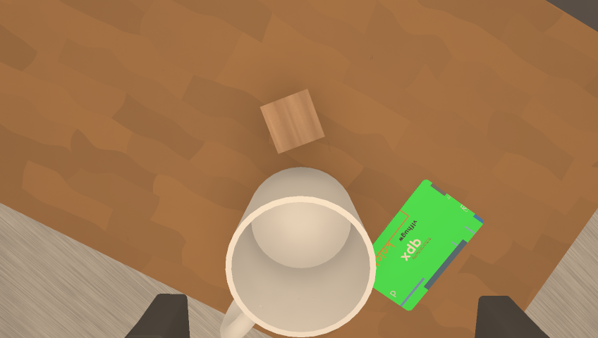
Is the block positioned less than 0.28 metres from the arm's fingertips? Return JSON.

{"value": true}

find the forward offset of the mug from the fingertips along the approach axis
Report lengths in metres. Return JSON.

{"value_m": 0.130}

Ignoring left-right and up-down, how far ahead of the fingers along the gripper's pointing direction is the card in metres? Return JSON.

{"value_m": 0.134}

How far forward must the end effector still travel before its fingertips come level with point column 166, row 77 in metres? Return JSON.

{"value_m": 0.137}

